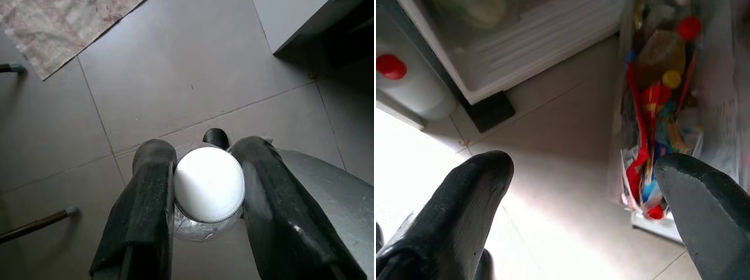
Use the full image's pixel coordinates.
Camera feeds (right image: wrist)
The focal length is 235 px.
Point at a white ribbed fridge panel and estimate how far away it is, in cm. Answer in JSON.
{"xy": [534, 41], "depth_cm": 60.5}
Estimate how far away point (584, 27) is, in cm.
64.1
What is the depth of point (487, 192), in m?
0.077
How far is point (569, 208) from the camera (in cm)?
63.7
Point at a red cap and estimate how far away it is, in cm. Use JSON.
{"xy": [391, 65], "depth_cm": 40.2}
